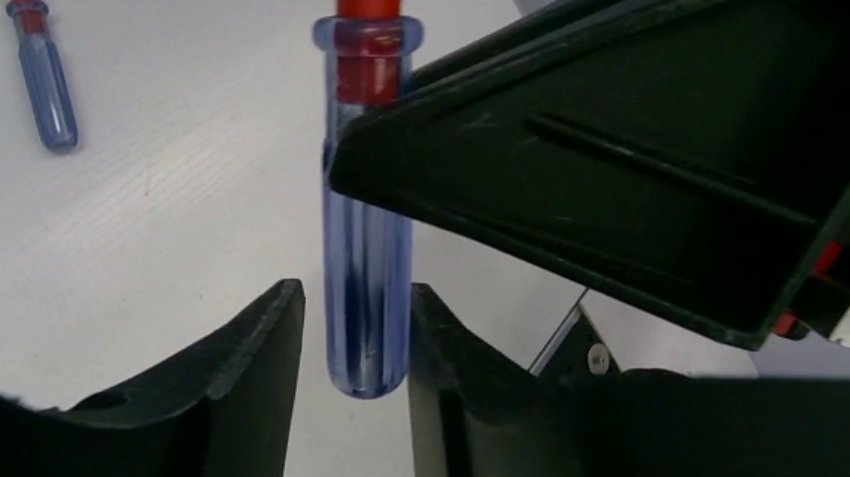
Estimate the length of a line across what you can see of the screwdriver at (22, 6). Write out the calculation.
Real size ≈ 2.0 cm
Opposite edges: (6, 11), (42, 2)
Size in pixels = √((42 - 6)² + (11 - 2)²) = 37 px
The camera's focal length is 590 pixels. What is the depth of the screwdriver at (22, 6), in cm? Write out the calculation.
Distance from the camera = focal length × real size / size in pixels = 590 × 2.0 / 37 = 31.9 cm
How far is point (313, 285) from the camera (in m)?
0.389
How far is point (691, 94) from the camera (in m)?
0.097
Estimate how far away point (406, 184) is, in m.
0.104
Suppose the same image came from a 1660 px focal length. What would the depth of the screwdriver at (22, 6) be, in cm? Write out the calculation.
Distance from the camera = focal length × real size / size in pixels = 1660 × 2.0 / 37 = 89.7 cm
